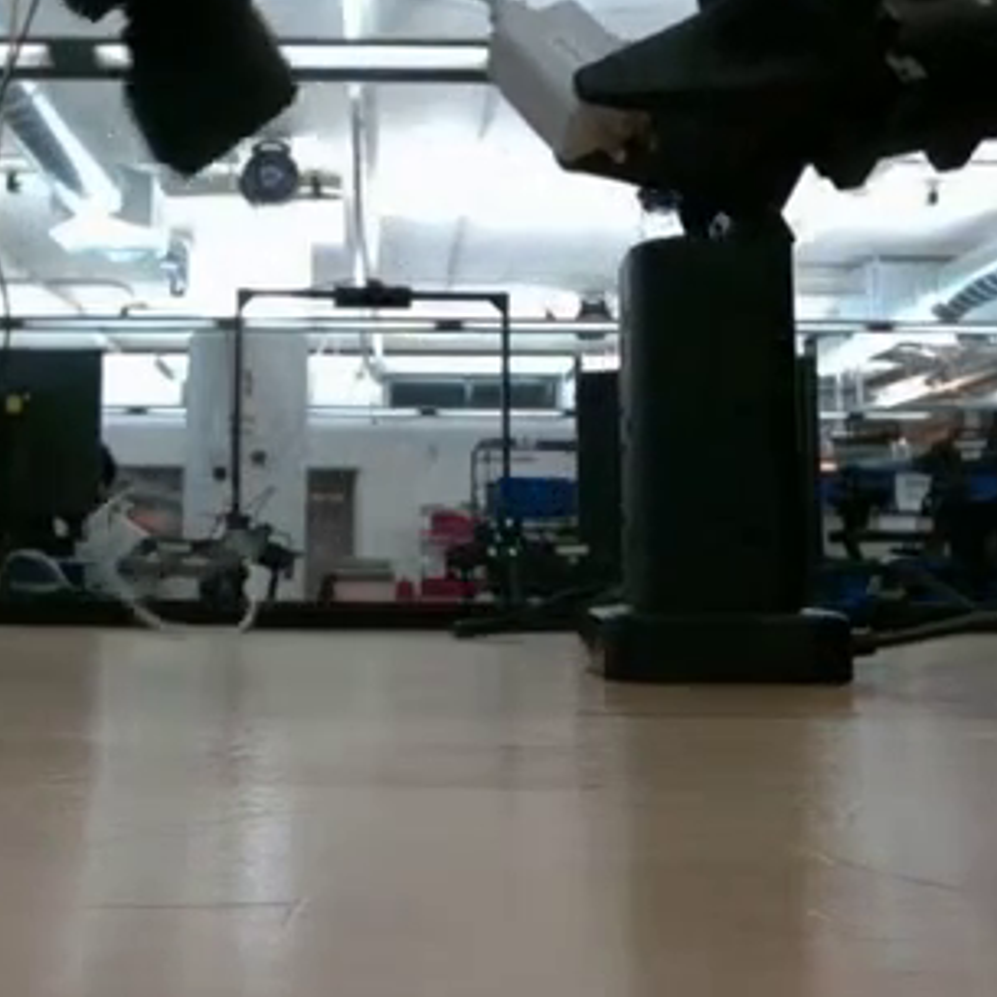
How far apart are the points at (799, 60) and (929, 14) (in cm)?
5.7
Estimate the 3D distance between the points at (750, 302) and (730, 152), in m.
0.074
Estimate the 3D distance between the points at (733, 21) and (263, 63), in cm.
16.1
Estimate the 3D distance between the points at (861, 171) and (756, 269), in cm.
5.0
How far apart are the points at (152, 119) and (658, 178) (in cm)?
18.3
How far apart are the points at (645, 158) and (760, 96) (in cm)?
4.1
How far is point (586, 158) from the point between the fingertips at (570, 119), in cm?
1.5
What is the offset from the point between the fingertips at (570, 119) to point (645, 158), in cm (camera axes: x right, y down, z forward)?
2.6, 1.1, 0.6
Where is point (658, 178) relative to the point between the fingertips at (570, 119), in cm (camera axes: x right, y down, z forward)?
3.2, 1.6, 1.2
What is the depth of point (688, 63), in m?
0.336
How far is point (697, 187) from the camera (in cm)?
36.5
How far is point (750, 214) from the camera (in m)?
0.373
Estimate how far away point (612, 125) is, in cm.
36.2
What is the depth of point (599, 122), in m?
0.361
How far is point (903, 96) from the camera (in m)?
0.340
